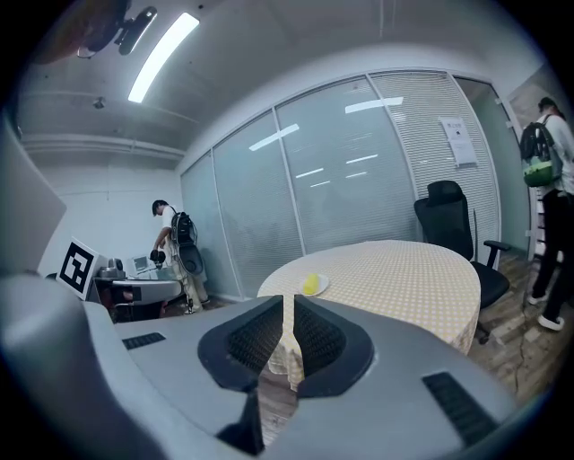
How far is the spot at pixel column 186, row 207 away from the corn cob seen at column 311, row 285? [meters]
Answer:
2.537 m
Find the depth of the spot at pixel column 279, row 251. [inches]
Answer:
56.8 in
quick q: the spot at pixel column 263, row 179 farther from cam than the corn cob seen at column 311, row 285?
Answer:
yes
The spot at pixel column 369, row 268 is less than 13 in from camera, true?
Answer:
no
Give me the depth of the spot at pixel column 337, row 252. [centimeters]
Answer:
91.8 cm
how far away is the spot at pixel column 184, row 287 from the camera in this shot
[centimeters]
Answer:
156.9 cm
